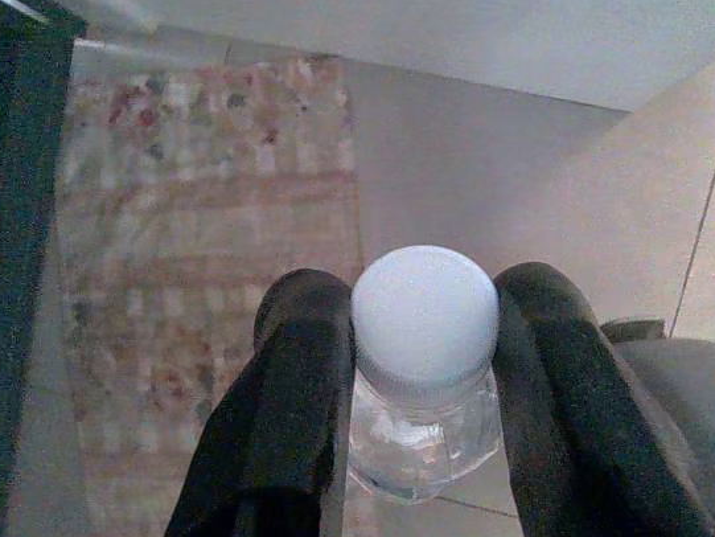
So how far away from us is the spot at pixel <94, 213> in this picture? Spell it out.
sixty-nine centimetres
What's the camera's distance to the patterned rug at <208, 261>? Spell it out.
sixty-eight centimetres
Tell me the distance between the camera and the spot at pixel <446, 110>. Spell it out.
sixty-one centimetres
Need depth of the spot at pixel <109, 37> from the camera. Spell it out.
sixty-six centimetres
Please tell me the depth of the spot at pixel <58, 20> as seen from the camera. Spell it out.
sixty-three centimetres
What's the 3D distance the spot at pixel <32, 372> to the spot at pixel <109, 37>? Spell it out.
forty-four centimetres
What's the depth to the spot at pixel <571, 213>? Spell it out.
sixty centimetres
What is the depth value of the spot at pixel <699, 304>? Spell it out.
fifty-nine centimetres
